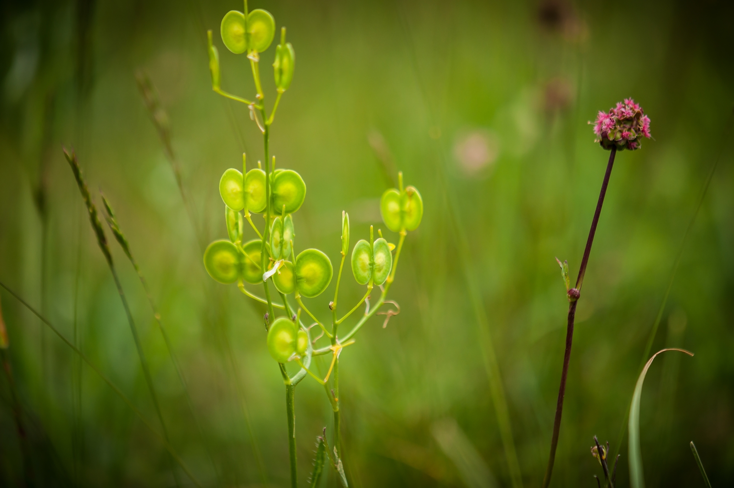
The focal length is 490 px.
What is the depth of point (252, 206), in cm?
9.3
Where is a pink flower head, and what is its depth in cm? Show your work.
Location: (622, 126)
Edge pixels: (594, 141), (648, 117)
Span in the image = sqrt((648 - 594)**2 + (141 - 117)**2) = 59 px
Real span ~ 1.2 cm
Depth = focal length * real span / span in the image = 490 * 1.2 / 59 = 10.0 cm
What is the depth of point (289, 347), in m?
0.09
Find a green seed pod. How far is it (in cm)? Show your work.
Location: (213, 61)
Edge pixels: (209, 29), (216, 89)
Span in the image = sqrt((216 - 209)**2 + (89 - 29)**2) = 60 px
Real span ~ 1.0 cm
Depth = focal length * real span / span in the image = 490 * 1.0 / 60 = 8.2 cm
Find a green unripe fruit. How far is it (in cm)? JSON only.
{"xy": [313, 272], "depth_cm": 9.4}
